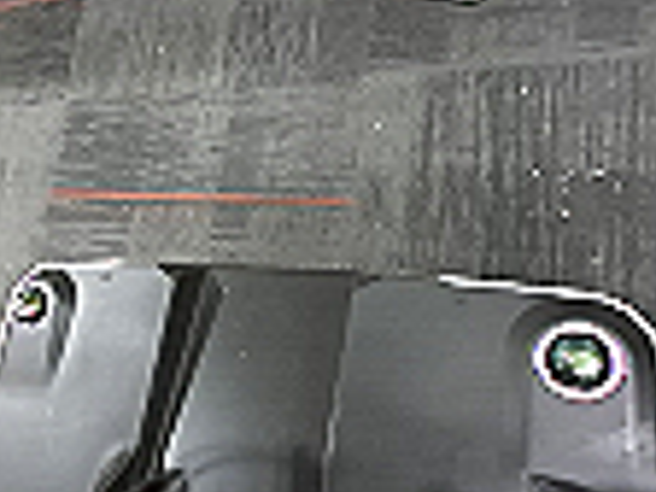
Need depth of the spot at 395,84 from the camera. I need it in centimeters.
77.7 cm
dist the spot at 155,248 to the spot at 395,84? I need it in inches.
18.4 in
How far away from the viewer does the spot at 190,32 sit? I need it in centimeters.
91.7 cm
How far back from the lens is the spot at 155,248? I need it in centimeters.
84.8 cm
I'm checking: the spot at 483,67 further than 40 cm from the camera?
yes
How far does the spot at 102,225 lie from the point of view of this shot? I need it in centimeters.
89.0 cm
